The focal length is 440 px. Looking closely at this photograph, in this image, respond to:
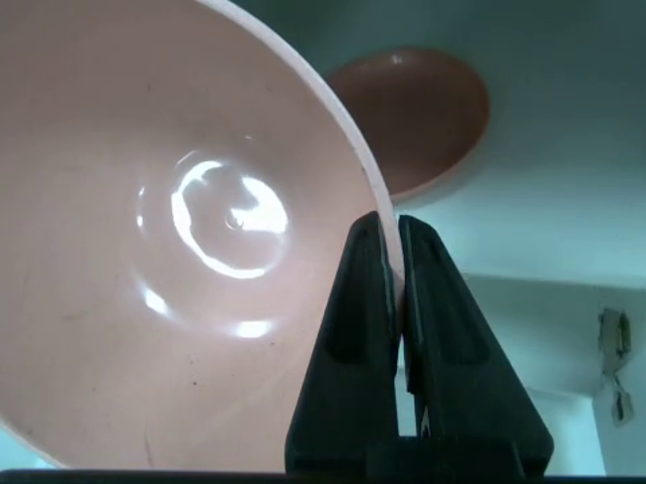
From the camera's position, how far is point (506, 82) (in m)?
0.38

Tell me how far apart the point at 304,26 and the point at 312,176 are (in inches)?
17.16

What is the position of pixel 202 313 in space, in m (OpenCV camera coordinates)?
(-0.051, 0.031, 0.192)

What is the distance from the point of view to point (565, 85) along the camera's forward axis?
1.159ft

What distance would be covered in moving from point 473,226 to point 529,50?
0.20 meters

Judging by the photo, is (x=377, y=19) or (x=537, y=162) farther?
(x=377, y=19)

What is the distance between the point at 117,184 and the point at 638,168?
329 millimetres

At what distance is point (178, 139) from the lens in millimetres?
175

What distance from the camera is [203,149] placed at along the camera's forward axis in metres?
0.18

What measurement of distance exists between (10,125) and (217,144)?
0.223ft

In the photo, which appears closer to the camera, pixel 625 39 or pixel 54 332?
pixel 54 332

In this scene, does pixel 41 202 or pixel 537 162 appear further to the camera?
pixel 537 162

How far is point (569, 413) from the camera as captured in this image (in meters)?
0.56

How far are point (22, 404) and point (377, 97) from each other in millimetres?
345

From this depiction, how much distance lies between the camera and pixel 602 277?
10.47 inches

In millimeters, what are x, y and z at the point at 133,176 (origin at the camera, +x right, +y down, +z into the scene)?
(-75, -26, 183)

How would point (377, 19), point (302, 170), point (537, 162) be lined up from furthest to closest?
point (377, 19), point (537, 162), point (302, 170)

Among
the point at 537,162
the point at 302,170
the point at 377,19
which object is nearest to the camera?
the point at 302,170

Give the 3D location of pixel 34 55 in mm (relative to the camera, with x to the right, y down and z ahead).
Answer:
(-90, -59, 144)

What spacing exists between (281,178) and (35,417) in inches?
4.88

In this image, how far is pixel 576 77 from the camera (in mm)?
354

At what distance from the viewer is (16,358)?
0.17 m

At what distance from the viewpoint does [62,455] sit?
160 millimetres
